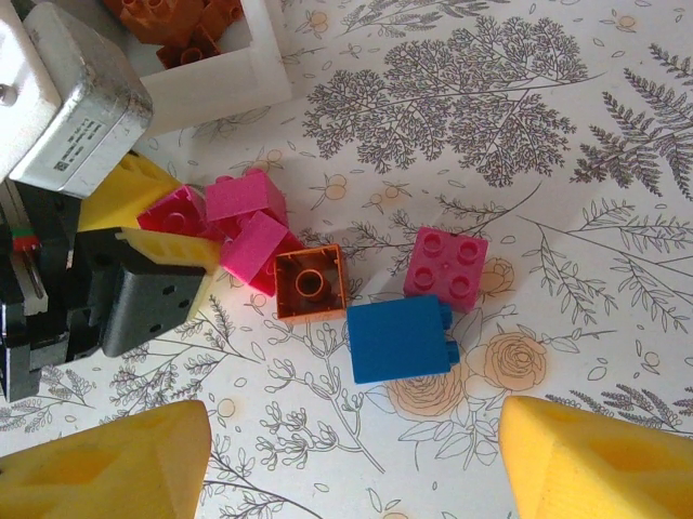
8.6 centimetres: is the blue brick at x=397, y=341 wider than that? (Y/N) N
Say the depth of the pink brick at x=234, y=199. Don't use digits. twenty centimetres
What distance is the pink lego at x=446, y=265 from the camera at? Don't use digits. nineteen centimetres
